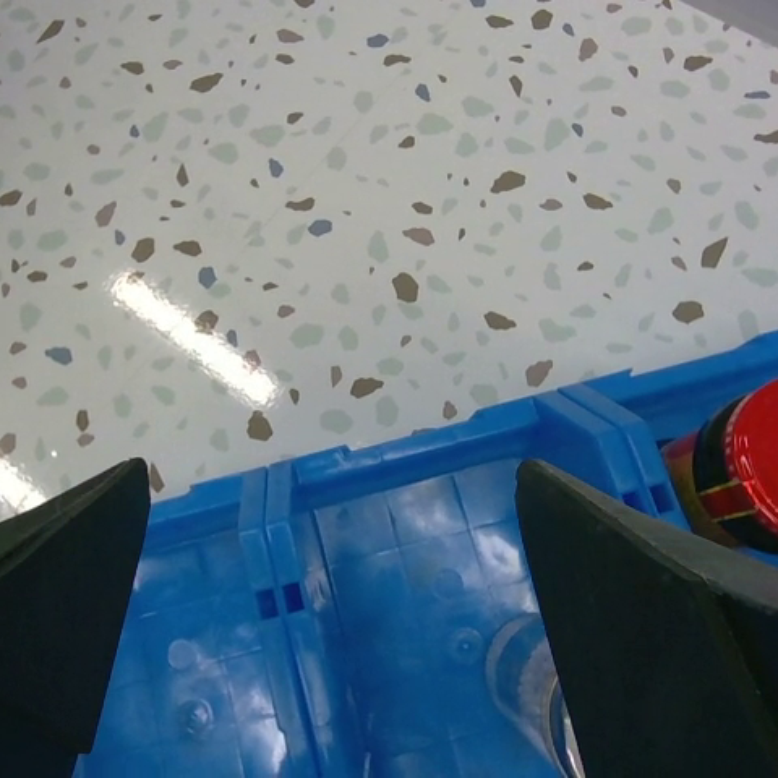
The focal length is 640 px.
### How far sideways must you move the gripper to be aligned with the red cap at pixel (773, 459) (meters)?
Around 0.159 meters right.

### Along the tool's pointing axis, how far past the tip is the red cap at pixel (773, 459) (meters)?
Roughly 0.047 meters.

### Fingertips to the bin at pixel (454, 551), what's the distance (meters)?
Roughly 0.229 meters.

